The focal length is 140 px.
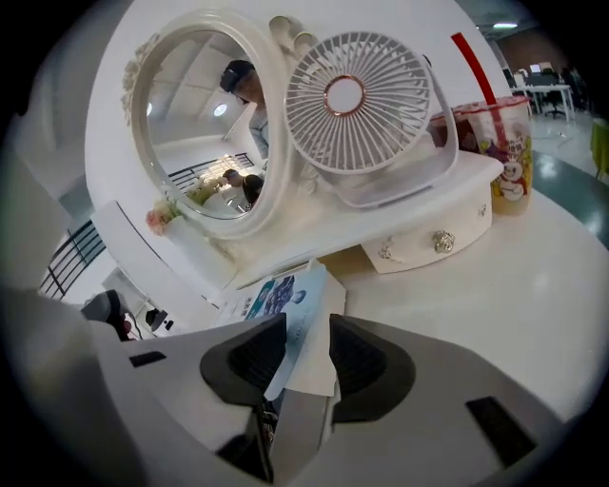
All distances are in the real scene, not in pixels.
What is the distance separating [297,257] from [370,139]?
16.6 cm

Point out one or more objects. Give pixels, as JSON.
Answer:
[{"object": "packet", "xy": [291, 319]}]

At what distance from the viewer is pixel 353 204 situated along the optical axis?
0.543 ft

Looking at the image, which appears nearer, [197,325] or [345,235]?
[345,235]

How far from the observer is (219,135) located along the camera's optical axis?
321.4 cm

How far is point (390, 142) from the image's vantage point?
0.309 ft

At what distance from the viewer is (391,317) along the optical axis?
0.138 m

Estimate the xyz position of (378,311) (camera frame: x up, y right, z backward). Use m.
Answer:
(-0.081, 0.085, -0.153)

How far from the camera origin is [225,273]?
1.225 ft

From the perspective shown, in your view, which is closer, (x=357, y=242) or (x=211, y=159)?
(x=357, y=242)

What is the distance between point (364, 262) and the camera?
22.3 centimetres

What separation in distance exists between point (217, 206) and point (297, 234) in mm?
335

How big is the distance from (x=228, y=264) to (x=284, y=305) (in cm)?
31.3

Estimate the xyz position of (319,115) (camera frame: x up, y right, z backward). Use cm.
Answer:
(12.7, 1.1, -11.3)

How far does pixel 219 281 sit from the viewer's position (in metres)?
0.367

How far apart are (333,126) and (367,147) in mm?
39

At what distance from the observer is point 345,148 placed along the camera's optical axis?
0.118 metres
